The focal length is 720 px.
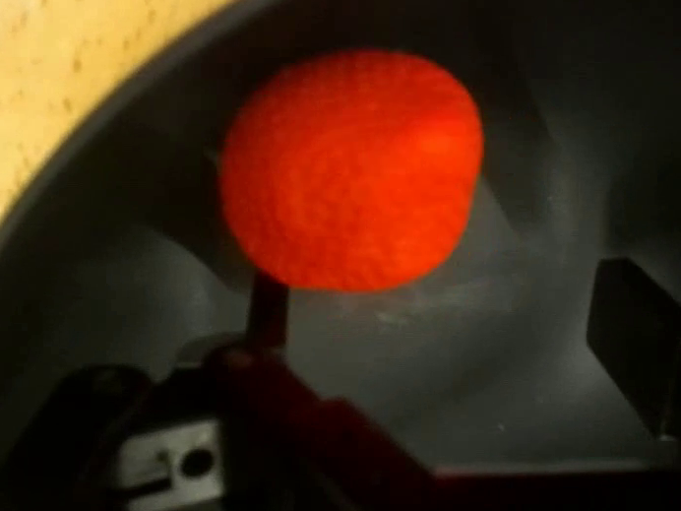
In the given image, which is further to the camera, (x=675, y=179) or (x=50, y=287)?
(x=675, y=179)

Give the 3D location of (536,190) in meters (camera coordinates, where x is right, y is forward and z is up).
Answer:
(0.045, 0.167, 0.015)

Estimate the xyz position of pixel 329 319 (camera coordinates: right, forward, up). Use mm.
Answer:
(-3, 172, -15)

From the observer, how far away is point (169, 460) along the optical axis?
112 millimetres

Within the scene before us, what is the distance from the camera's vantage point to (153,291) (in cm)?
15.1

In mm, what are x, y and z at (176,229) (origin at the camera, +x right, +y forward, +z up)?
(-33, 147, 5)

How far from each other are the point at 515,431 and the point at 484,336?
3.0 cm

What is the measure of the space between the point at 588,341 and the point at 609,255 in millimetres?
22

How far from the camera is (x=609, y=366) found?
16.6 cm

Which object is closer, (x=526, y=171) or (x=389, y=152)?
(x=389, y=152)

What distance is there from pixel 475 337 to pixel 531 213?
1.42 inches

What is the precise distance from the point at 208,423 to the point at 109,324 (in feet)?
0.141

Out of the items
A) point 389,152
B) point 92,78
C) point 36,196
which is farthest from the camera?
point 92,78

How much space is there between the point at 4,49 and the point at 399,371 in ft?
0.374

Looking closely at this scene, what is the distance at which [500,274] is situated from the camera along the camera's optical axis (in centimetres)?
17.8

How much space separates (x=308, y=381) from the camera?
179mm

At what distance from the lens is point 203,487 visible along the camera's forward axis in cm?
11.6

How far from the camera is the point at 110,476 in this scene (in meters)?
0.093

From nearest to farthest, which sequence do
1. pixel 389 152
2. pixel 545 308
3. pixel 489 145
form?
pixel 389 152 < pixel 489 145 < pixel 545 308

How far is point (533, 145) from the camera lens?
0.520 feet

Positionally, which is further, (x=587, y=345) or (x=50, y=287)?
(x=587, y=345)

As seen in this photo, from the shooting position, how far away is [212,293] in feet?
0.527

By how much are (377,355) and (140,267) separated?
0.065 metres
